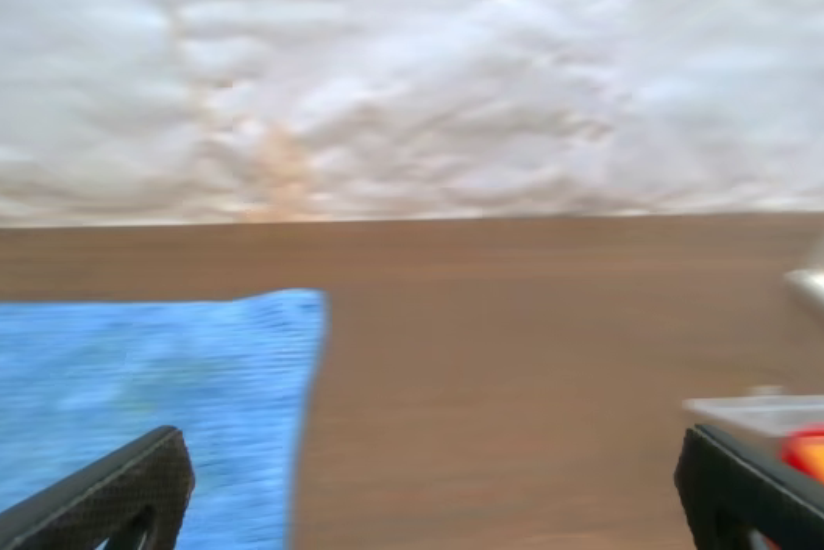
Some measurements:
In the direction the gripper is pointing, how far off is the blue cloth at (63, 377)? 210 mm ahead.
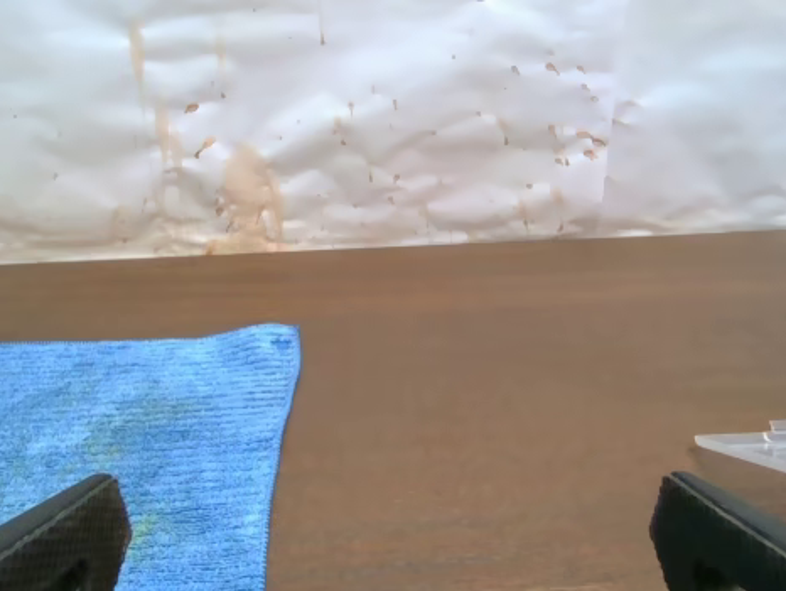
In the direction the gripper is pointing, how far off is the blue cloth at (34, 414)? 228 mm ahead.
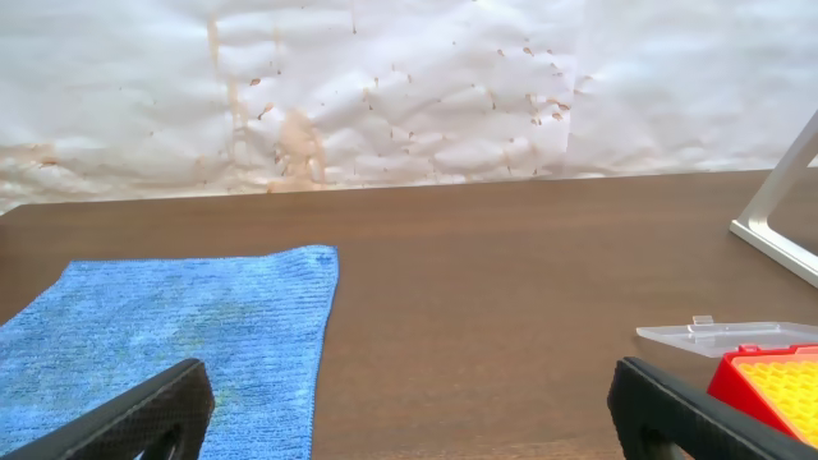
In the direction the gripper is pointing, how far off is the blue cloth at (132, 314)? 225 mm ahead.
